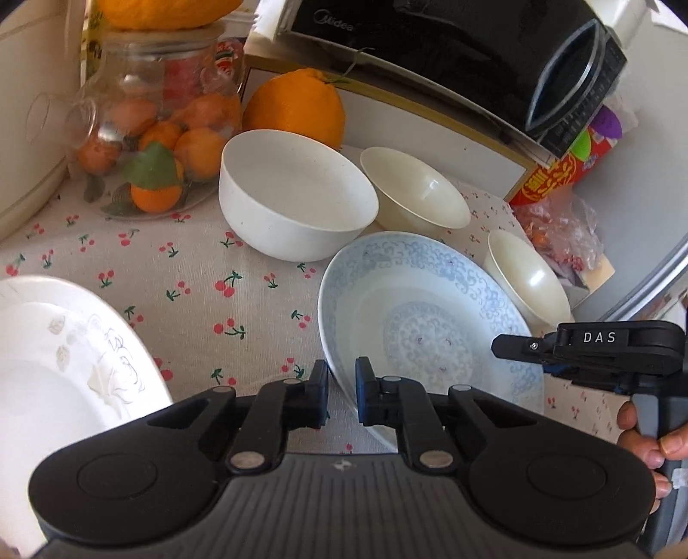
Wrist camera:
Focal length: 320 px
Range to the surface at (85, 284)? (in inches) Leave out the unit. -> 5.6
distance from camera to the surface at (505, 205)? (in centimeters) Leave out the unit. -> 44.3
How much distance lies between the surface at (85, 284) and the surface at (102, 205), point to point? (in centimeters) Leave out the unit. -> 6.8
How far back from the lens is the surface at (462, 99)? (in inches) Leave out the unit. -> 12.3
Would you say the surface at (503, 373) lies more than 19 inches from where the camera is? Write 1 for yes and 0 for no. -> 0
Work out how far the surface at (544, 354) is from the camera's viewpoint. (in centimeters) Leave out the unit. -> 17.3
